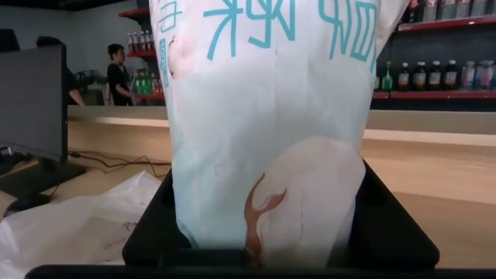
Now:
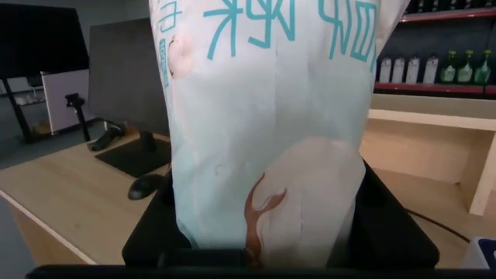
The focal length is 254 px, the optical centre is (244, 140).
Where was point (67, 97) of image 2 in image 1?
out of view
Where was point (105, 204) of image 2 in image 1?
out of view
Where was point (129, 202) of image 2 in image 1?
out of view
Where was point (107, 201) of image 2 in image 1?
out of view
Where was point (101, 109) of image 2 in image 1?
out of view
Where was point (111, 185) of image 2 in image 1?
out of view
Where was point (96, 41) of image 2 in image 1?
out of view
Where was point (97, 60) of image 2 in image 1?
out of view
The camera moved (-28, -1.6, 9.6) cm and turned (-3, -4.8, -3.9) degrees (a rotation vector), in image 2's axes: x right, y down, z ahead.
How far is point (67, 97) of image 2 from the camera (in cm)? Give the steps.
Match in image 1: out of view, so can't triangulate
Estimated depth ≈ 109.2 cm
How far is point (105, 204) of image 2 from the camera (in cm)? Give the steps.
Match in image 1: out of view, so can't triangulate
Estimated depth ≈ 46.6 cm
